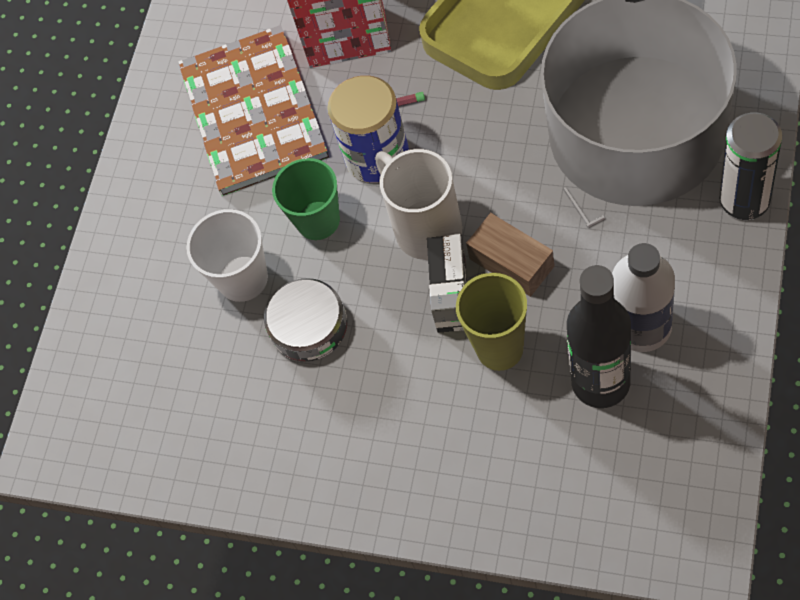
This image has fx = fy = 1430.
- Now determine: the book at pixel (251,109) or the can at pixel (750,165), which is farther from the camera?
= book
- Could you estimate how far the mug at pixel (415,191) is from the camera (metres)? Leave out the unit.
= 1.56
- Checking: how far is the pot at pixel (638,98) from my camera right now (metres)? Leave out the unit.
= 1.60
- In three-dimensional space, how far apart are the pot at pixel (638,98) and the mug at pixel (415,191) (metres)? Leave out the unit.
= 0.27
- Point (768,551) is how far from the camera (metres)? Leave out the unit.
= 2.19
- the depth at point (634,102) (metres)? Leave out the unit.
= 1.60
